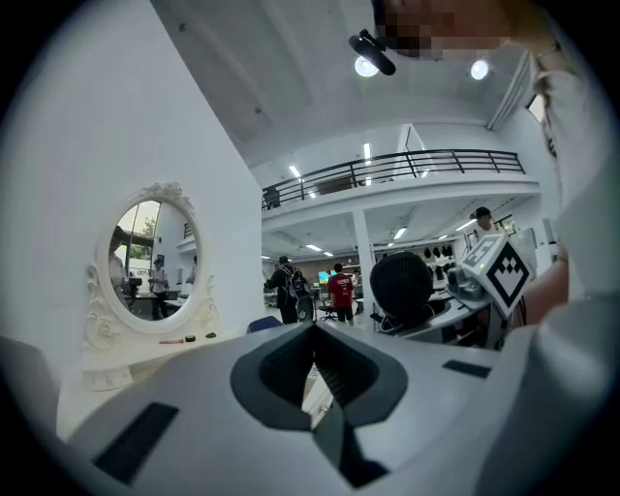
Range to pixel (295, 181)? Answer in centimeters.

336.6 cm

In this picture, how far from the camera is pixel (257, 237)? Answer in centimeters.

119.7 cm

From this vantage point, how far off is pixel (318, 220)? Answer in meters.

2.951 m

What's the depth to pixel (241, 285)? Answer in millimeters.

940 mm

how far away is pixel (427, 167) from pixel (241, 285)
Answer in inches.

146.7 in

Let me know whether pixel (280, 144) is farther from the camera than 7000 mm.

Nope

